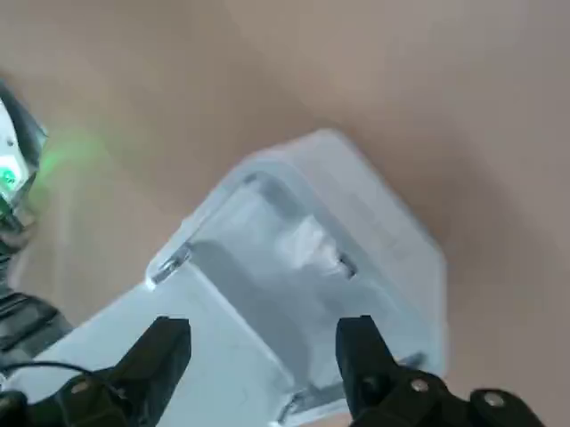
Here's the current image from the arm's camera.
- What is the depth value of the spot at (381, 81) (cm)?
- 24.2 centimeters
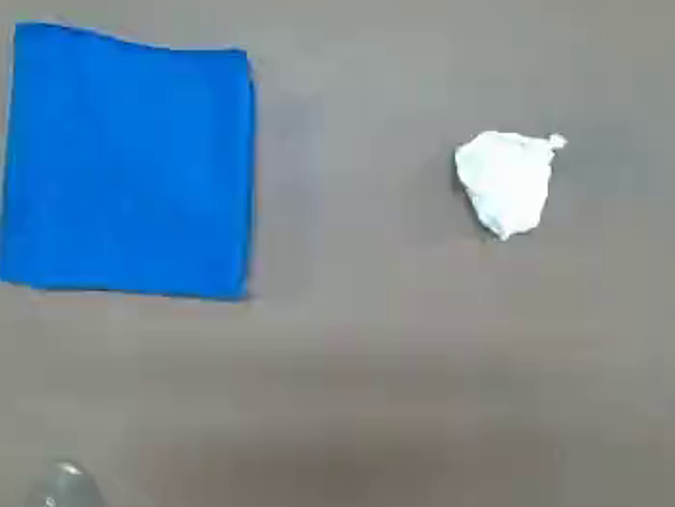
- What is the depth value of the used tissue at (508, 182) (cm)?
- 56.4 centimeters
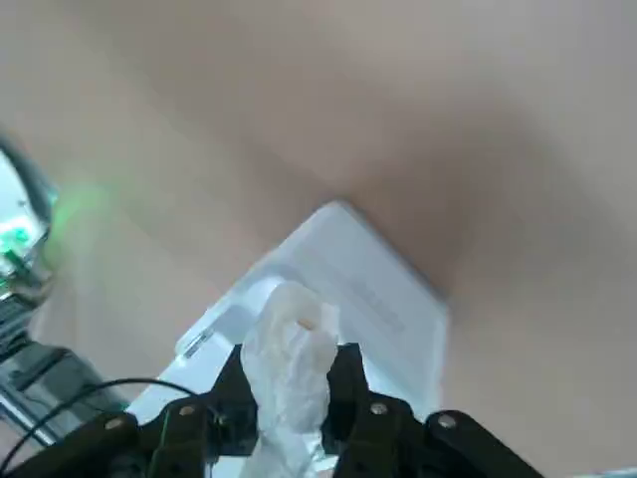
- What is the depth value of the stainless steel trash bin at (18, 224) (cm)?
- 46.5 centimeters
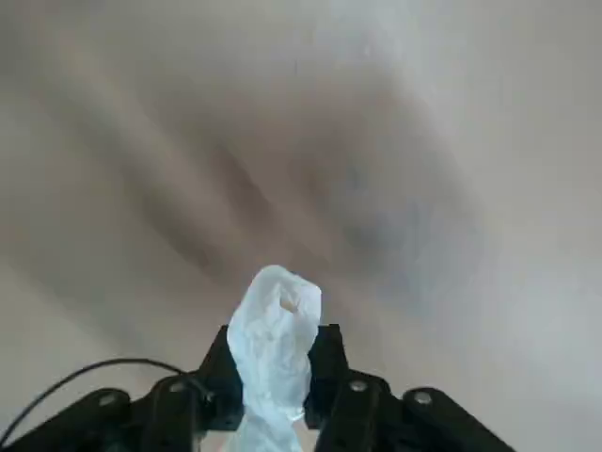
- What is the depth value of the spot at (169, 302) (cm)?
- 23.8 centimeters
